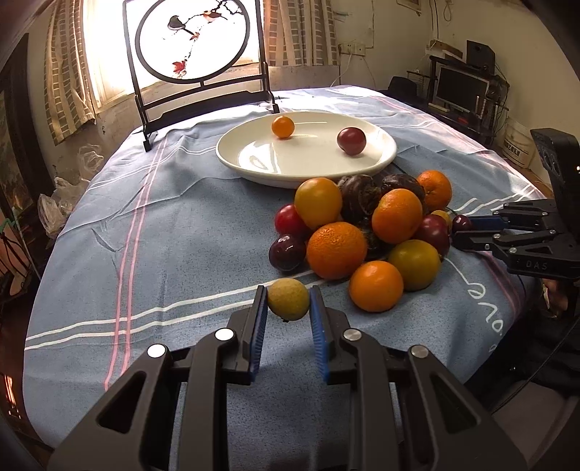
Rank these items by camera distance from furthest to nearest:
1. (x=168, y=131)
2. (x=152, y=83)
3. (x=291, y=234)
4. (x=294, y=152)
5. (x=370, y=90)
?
1. (x=152, y=83)
2. (x=370, y=90)
3. (x=168, y=131)
4. (x=294, y=152)
5. (x=291, y=234)

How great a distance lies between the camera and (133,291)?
6.50 inches

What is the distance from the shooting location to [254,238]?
202 millimetres

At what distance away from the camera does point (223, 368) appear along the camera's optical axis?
0.211 ft

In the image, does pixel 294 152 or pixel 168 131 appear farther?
pixel 168 131

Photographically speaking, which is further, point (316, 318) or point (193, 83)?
point (193, 83)

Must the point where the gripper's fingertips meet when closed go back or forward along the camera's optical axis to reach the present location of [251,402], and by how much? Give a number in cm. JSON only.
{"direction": "back", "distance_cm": 3.4}

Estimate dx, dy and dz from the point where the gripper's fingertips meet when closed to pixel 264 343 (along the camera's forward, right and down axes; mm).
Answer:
(-1, -14, 32)

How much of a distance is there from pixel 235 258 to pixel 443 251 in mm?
175

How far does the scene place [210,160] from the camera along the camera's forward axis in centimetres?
32.5

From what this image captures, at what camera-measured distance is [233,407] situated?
94 mm

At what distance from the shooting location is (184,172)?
284 mm

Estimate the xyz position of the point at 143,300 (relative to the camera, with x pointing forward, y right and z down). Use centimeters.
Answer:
(15.9, -12.5, 5.4)

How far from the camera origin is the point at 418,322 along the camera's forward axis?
115 millimetres

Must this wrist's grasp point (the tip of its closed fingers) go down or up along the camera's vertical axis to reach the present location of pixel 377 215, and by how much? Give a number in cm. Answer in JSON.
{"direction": "up", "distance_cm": 5.1}

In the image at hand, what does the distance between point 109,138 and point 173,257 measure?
1323 millimetres

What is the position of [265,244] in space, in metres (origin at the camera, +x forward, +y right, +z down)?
(0.196, -0.020, 0.006)

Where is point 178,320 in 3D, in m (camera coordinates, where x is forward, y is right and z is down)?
(0.146, -0.083, 0.062)

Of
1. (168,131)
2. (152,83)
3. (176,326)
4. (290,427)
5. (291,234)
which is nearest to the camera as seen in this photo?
(290,427)

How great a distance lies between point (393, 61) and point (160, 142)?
63.51 inches

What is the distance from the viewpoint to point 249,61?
0.95 metres

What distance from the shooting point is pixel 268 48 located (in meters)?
0.83

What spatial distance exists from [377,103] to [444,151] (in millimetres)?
363

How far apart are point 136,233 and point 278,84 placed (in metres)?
1.25

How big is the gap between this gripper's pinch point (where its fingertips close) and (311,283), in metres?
0.04

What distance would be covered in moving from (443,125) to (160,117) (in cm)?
74.9

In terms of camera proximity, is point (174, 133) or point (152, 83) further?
point (152, 83)
